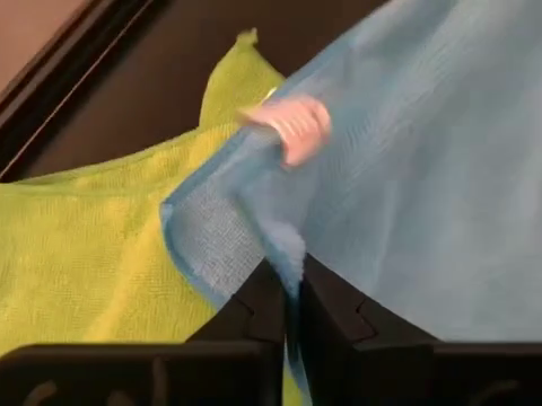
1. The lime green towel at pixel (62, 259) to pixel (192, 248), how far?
approximately 8.4 centimetres
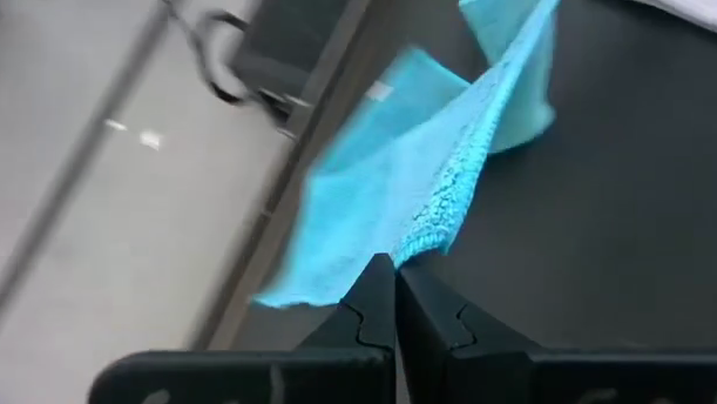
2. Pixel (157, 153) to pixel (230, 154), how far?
approximately 29.7 centimetres
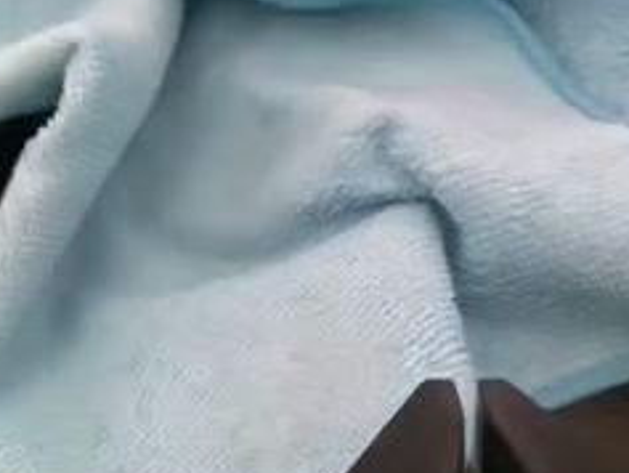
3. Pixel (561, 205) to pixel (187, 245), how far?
approximately 8.0 centimetres
